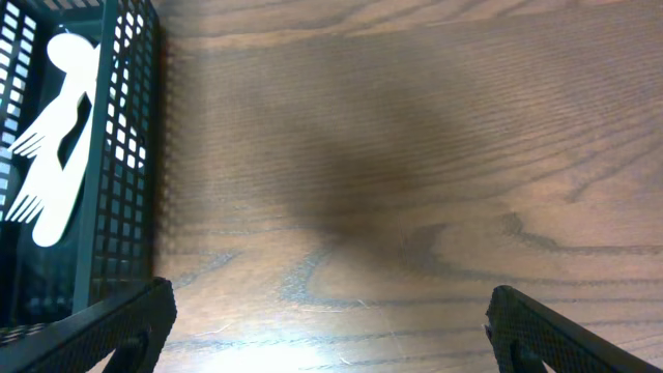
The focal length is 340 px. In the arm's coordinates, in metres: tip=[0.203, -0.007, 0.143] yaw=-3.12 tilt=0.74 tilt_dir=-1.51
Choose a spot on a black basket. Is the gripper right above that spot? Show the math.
Black basket: pixel (58, 278)
Going straight down, the gripper lands at: (336, 299)
Error right in the picture ≈ -0.210 m
Error up in the picture ≈ 0.013 m
Picture right, in the arm's axes = (cos(yaw), sin(yaw)) = (cos(-3.12), sin(-3.12)) = (-1.000, -0.022)
Picture up, in the arm's axes = (-sin(yaw), cos(yaw)) = (0.022, -1.000)
Move = error right · picture right + error up · picture up = -0.210 · (-1.000, -0.022) + 0.013 · (0.022, -1.000) = (0.210, -0.008) m
Goal = tip + move = (0.203, -0.007) + (0.210, -0.008) = (0.413, -0.015) m
Length of the move = √(0.210² + (-0.008)²) = 0.210 m
Lined up (within 0.02 m)? 0.210 ≥ 0.02, so no
